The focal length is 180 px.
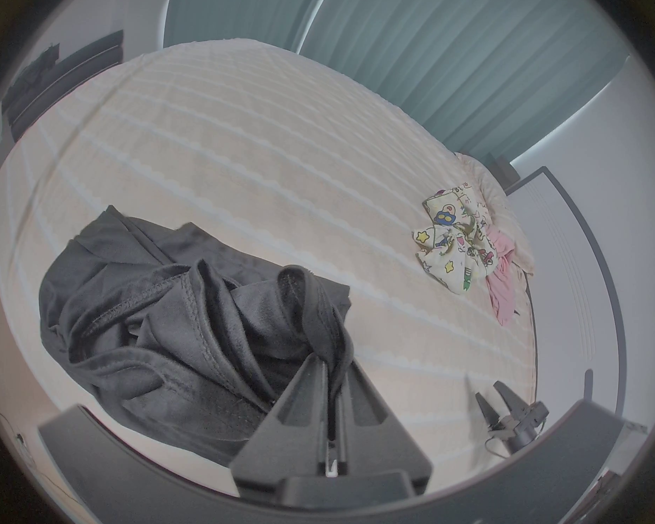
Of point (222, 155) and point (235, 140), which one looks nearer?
point (222, 155)

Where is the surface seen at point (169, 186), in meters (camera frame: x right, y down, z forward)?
(-0.199, -0.094, 0.175)

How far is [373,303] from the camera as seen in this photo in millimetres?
233

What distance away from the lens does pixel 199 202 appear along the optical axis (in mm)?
187

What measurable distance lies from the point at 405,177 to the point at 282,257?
0.383m

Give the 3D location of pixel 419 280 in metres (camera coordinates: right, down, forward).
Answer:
(0.156, 0.031, 0.287)

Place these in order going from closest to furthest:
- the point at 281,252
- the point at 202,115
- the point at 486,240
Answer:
the point at 281,252 → the point at 202,115 → the point at 486,240

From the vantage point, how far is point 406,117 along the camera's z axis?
2.475 feet

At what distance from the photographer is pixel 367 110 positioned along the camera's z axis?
0.532 meters

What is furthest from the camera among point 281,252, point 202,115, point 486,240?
point 486,240

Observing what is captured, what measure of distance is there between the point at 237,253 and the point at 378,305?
0.183 metres

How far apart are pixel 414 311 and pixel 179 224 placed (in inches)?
13.14

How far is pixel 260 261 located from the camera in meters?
0.176

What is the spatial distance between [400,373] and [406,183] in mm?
399

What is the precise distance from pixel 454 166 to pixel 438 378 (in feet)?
2.985

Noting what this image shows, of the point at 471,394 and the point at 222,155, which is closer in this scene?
the point at 222,155

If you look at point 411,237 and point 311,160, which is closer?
point 311,160

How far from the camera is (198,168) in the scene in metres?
0.200

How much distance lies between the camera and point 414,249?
0.311m

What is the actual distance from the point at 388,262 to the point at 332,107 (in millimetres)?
476

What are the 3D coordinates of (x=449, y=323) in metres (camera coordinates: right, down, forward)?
(0.219, 0.111, 0.282)

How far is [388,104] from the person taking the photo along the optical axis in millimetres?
718

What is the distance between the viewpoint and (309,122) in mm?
342
